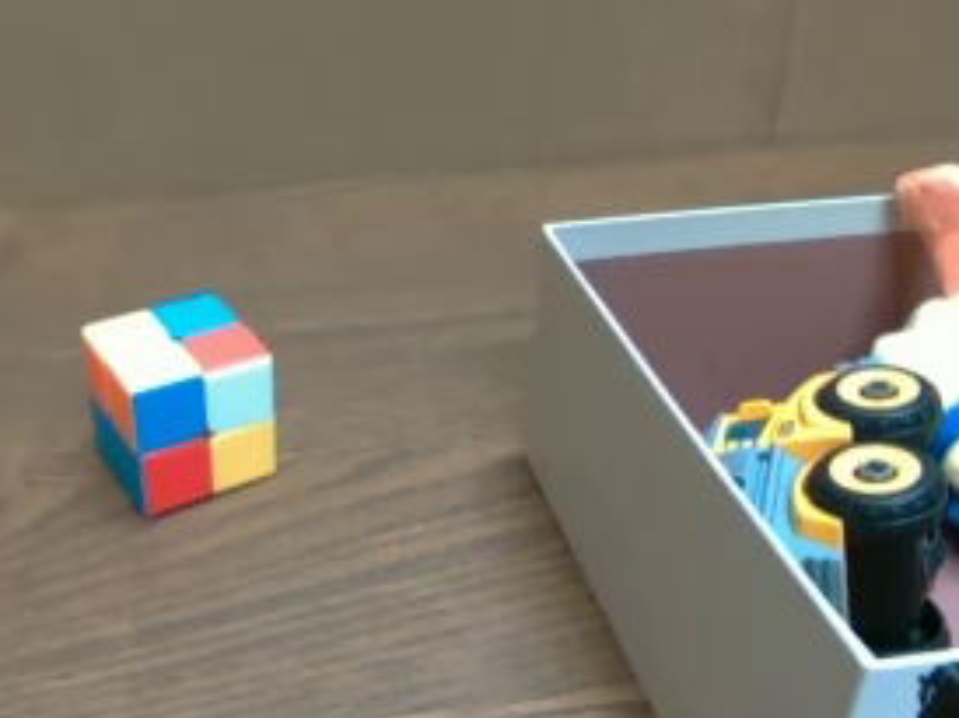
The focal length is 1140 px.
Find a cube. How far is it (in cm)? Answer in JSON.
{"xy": [176, 359], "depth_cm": 37.1}
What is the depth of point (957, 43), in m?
0.663
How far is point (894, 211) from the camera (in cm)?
38.5
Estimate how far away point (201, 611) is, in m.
0.342
